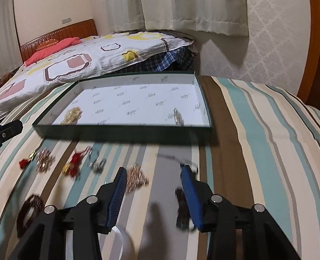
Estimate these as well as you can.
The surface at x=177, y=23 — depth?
0.770 meters
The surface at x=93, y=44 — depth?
1.025 meters
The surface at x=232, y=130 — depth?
0.230 meters
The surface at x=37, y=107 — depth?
0.357 meters
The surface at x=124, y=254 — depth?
0.106 meters
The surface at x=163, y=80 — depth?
0.367 meters
